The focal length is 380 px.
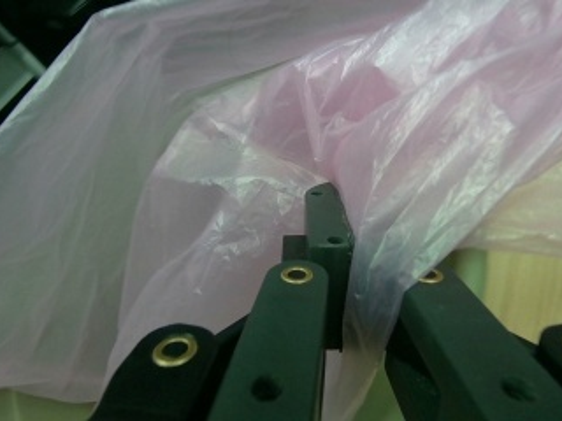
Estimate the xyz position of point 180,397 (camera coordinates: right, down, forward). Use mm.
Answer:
(-13, 24, 50)

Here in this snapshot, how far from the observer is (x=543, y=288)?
0.266 meters

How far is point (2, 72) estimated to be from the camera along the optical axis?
168.1 centimetres

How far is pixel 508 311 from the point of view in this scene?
26.6 cm

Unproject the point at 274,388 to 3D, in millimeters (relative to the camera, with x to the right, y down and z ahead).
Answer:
(-1, 24, 50)

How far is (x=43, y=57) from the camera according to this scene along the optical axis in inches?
70.36

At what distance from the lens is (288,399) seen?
4.9cm

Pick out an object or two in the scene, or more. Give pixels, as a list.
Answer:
- pink bag (201, 176)

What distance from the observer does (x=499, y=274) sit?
28.1 cm

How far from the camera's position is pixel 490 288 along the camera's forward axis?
0.278 meters

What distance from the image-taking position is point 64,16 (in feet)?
5.299
